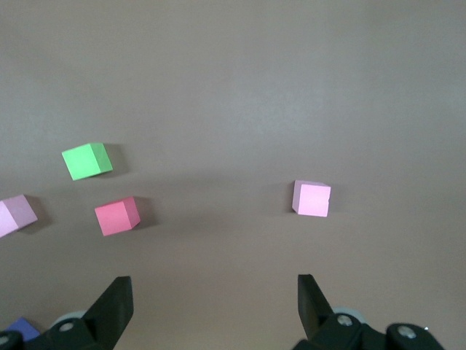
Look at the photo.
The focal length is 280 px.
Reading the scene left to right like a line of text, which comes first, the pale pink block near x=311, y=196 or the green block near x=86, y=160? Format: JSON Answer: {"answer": "the green block"}
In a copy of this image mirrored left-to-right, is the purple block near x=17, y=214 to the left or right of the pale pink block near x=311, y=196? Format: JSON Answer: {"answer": "right"}
